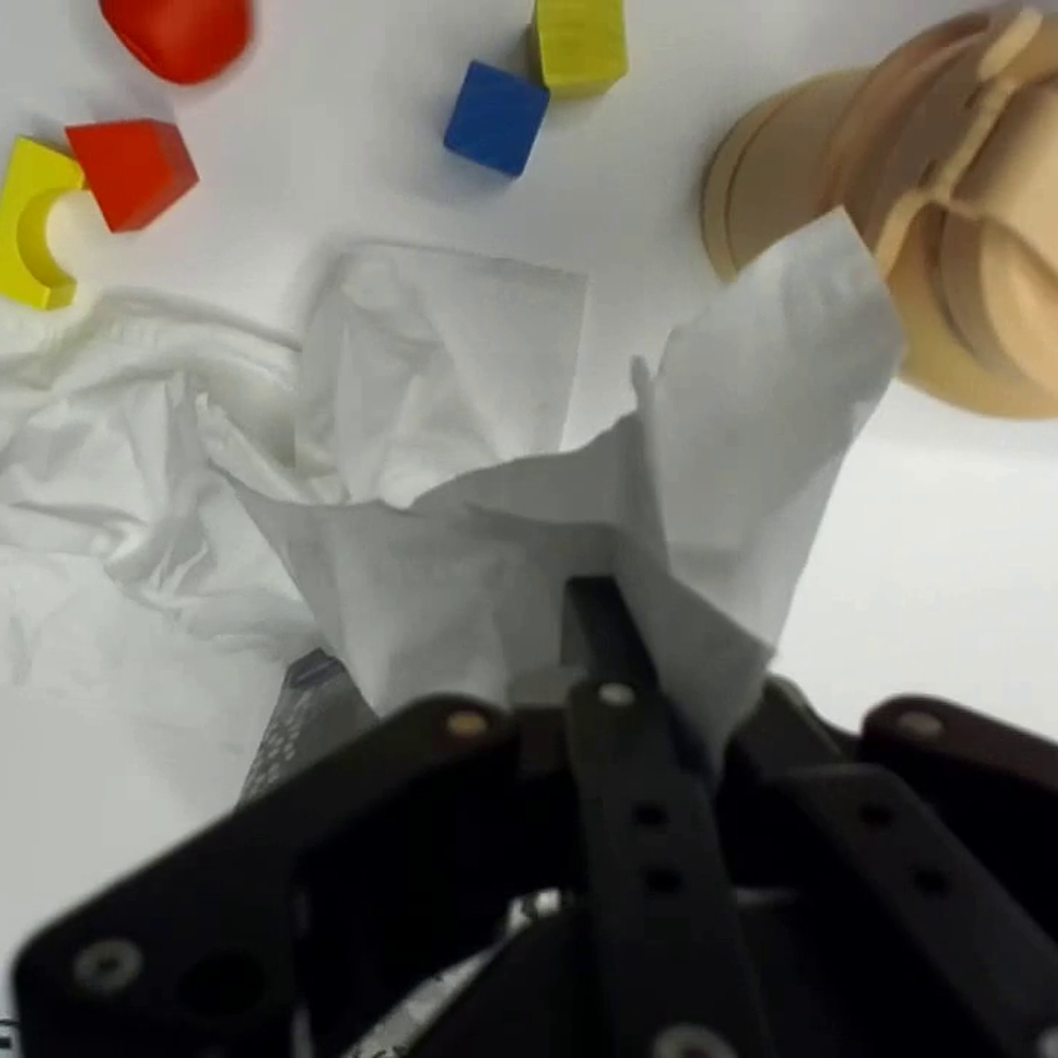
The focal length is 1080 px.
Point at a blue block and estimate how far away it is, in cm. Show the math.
Pixel: (497, 119)
Edge pixels: (456, 104), (537, 135)
Span in pixels = √((537 - 456)² + (135 - 104)²) = 87 px
Physical span ≈ 3.0 cm
Depth = focal length × physical span / span in pixels = 1080 × 3.0 / 87 = 37.2 cm
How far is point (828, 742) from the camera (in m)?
0.119
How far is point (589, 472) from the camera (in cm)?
16.9
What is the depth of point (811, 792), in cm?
10.1
